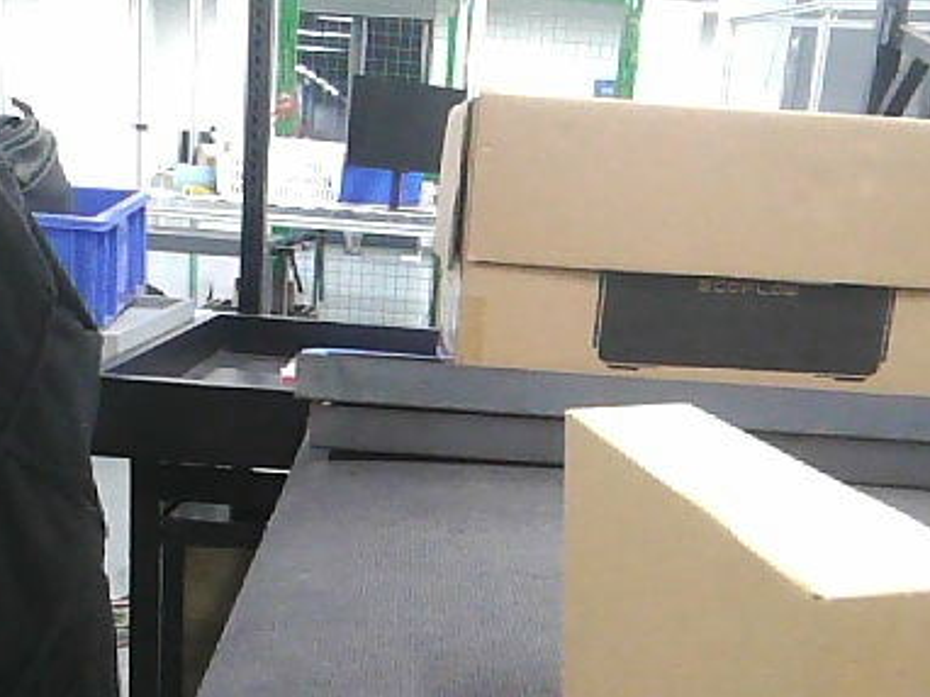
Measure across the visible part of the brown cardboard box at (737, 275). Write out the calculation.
Real size ≈ 21.5 cm
Edge pixels: (731, 379), (748, 114)
Size in the image = √((748 - 731)² + (379 - 114)²) = 266 px
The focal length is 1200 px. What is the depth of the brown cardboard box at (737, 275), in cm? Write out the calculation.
Distance = focal length · real size / size in the image = 1200 · 21.5 / 266 = 97.0 cm
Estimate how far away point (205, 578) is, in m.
1.60
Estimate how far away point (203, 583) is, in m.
1.60
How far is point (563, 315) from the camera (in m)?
1.01
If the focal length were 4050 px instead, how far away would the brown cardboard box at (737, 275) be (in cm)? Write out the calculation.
Distance = focal length · real size / size in the image = 4050 · 21.5 / 266 = 327.3 cm
